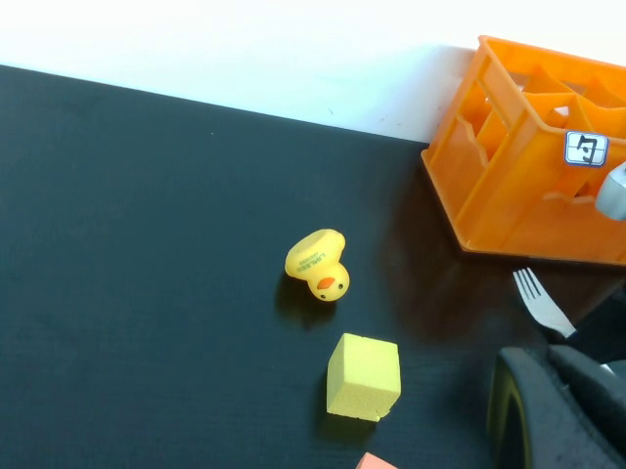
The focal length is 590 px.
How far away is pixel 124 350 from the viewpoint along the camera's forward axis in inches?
14.54

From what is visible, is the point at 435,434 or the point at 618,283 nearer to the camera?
the point at 435,434

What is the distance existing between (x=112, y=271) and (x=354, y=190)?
24.2 cm

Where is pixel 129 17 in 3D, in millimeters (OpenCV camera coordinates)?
(-159, -200, 528)

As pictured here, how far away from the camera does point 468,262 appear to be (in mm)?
525

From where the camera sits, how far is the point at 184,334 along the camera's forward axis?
38.9 cm

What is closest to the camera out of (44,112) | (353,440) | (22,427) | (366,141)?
(22,427)

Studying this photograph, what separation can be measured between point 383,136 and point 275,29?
0.17 m

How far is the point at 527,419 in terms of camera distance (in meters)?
0.08

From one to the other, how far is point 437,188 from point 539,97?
0.12m

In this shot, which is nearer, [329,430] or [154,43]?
[329,430]

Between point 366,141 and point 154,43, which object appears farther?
point 366,141

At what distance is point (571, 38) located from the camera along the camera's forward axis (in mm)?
582

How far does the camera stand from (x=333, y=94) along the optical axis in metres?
0.60

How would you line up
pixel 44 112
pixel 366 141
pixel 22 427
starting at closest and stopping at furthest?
pixel 22 427
pixel 44 112
pixel 366 141

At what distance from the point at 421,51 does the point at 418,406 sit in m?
0.35

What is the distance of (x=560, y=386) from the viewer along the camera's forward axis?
94 millimetres

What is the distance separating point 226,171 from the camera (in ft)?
1.73

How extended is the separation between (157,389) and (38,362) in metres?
0.07

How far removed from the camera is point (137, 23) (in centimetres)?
53.3

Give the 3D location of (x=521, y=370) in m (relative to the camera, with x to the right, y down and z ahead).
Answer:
(0.035, 0.021, 0.099)

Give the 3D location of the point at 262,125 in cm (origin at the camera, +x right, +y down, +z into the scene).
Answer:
(-4.7, -11.8, 59.6)

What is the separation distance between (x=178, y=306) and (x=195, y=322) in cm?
1.8
